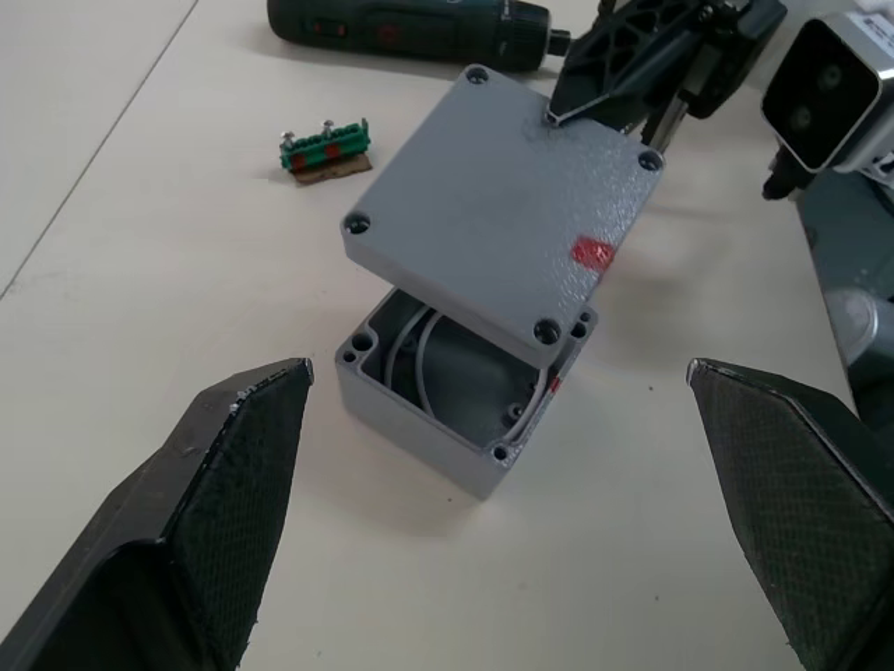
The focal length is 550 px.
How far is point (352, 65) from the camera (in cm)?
33.0
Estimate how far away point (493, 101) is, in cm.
17.5
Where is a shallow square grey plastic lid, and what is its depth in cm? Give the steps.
Location: (497, 217)
Opposite edges: (402, 148), (607, 266)
Span in pixels = √((607 - 402)² + (266 - 148)²) = 237 px
Actual span ≈ 7.0 cm
Depth = focal length · actual span / span in pixels = 550 · 7.0 / 237 = 16.2 cm
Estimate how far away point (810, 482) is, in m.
0.067
